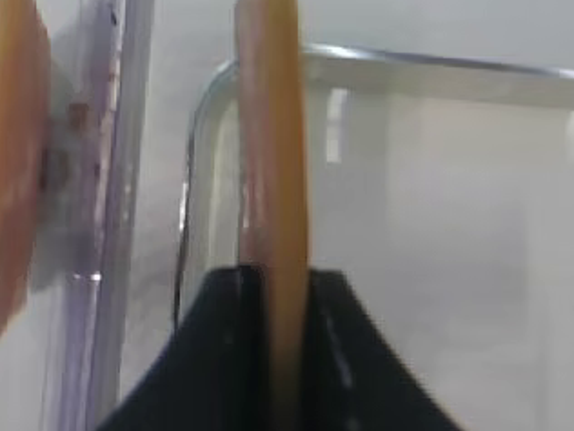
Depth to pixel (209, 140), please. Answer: I'd estimate 28.1 cm.
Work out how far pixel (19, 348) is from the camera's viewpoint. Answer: Estimated at 27.7 cm.
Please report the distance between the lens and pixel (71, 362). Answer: I'd estimate 28.0 cm.
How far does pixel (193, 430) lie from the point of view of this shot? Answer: Approximately 8.1 cm.
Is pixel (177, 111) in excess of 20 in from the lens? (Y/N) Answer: N.
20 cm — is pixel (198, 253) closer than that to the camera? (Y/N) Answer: N.
